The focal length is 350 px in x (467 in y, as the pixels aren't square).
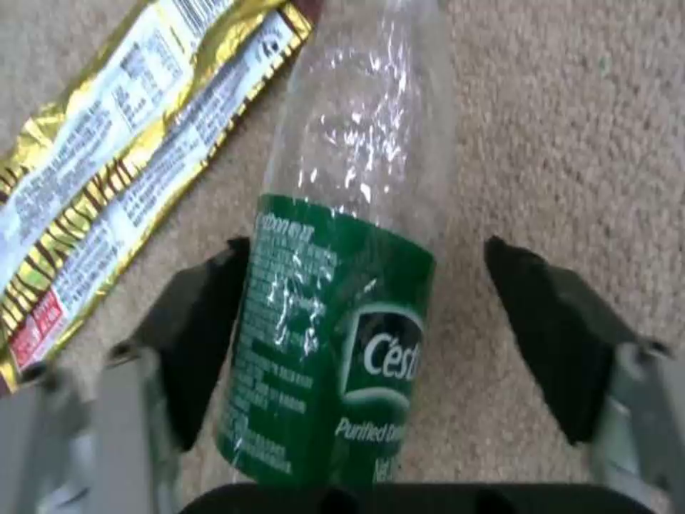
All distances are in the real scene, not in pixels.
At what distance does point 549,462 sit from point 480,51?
120 mm

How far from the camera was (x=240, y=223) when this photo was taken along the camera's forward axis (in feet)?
0.494

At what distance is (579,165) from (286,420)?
0.125m

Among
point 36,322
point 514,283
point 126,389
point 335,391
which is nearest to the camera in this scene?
point 126,389

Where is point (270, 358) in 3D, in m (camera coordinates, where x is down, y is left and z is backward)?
(0.020, 0.020, -0.093)

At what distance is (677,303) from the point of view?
0.122m

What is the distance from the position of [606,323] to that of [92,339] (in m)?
0.197

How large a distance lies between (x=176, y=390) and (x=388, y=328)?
2.08 inches

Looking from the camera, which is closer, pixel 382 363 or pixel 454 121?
pixel 382 363

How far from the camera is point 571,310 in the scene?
3.53 inches

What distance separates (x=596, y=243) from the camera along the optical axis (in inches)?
5.00

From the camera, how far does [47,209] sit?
0.161m

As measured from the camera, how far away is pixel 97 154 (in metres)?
0.159

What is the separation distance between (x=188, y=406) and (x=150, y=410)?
15mm

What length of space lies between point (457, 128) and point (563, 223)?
4.8 centimetres

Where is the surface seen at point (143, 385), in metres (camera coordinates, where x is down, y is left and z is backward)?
(0.019, 0.041, -0.070)

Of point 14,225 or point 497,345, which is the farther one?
point 14,225

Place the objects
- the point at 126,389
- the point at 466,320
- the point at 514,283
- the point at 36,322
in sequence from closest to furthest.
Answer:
the point at 126,389 < the point at 514,283 < the point at 466,320 < the point at 36,322

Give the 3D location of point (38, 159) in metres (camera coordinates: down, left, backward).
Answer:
(-0.035, 0.146, -0.164)

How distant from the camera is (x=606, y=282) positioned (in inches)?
4.96

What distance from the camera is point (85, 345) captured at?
160 mm

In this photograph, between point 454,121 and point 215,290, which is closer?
point 215,290

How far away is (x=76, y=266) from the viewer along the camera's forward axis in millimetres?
159
